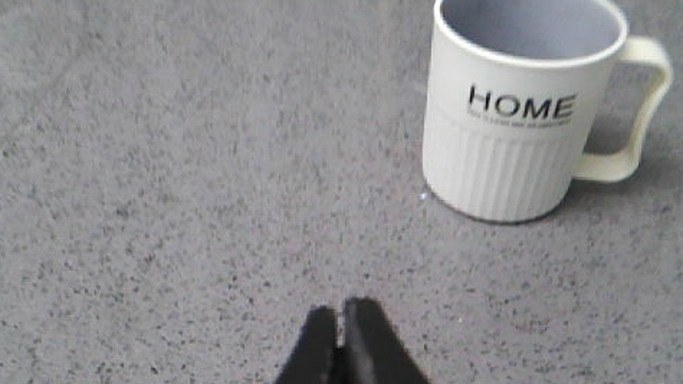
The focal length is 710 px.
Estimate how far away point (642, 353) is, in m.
0.293
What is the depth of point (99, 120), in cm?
39.5
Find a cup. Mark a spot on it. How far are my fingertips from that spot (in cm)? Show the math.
Where the fingertips would meet: pixel (355, 360), depth ≈ 11.7 cm
Cup: pixel (529, 45), depth ≈ 35.8 cm
Forward = object depth - fingertip depth = 35.8 - 11.7 = 24.1 cm
Right of the fingertips ≈ 9.4 cm
Down from the fingertips ≈ -9.3 cm
Straight-line distance = √(forward² + right² + down²) = √(24.1² + 9.4² + (-9.3)²) = 27.5 cm
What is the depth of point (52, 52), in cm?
44.4
